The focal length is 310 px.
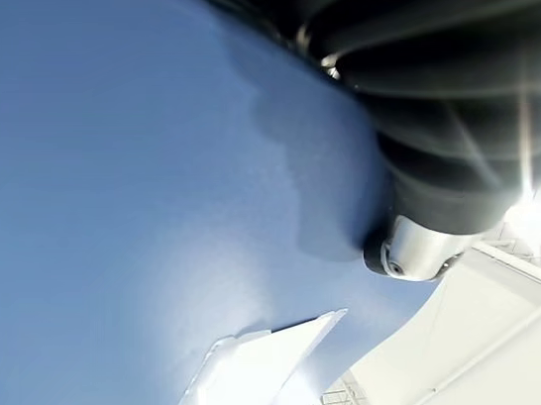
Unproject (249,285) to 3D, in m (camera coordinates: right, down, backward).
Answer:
(-0.007, 0.028, -0.102)

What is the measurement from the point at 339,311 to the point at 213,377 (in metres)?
0.06

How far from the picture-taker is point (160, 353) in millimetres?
102

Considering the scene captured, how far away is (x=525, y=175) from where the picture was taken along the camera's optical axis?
0.06m

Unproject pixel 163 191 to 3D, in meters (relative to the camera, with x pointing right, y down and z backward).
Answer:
(-0.024, -0.002, -0.071)

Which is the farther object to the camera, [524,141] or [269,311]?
[269,311]

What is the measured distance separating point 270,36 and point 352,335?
138mm

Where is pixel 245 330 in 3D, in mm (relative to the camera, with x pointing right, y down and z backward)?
(-9, 48, -113)

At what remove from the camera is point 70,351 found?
8.5cm

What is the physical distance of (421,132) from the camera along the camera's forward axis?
0.219 feet

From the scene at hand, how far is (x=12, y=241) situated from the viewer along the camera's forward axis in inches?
2.49

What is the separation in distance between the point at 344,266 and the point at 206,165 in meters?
0.07

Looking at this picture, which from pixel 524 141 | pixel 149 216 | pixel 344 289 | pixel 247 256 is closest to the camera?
pixel 524 141

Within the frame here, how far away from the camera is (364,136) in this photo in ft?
0.27

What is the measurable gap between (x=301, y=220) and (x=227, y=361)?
0.07 m

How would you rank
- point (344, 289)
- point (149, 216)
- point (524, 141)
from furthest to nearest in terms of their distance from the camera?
point (344, 289) > point (149, 216) > point (524, 141)

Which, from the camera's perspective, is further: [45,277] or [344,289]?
[344,289]

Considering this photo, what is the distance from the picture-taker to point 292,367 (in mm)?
143

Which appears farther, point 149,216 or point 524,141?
point 149,216

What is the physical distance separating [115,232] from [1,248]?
0.02 meters

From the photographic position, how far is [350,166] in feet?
0.29

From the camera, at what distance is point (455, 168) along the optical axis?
6.5 centimetres
